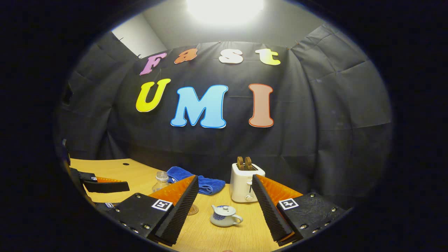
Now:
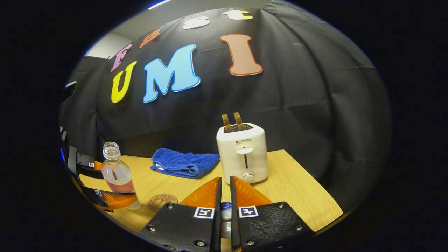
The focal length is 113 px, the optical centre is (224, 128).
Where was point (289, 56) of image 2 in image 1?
[297, 114]
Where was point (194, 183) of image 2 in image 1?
[207, 198]
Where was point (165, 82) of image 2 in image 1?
[195, 114]
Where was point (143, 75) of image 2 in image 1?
[175, 98]
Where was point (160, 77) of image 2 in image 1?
[191, 107]
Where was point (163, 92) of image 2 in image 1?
[192, 123]
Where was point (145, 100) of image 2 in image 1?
[172, 123]
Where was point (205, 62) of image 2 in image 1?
[232, 108]
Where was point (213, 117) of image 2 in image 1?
[227, 154]
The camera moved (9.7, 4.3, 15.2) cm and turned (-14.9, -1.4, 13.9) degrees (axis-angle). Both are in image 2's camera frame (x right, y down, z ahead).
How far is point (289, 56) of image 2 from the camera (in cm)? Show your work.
Match in image 1: (297, 114)
Lens distortion: too large to triangulate
Depth ≈ 36.1 cm
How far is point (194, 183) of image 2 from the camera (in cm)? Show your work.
Match in image 1: (207, 198)
Lens distortion: too large to triangulate
Depth ≈ 30.3 cm
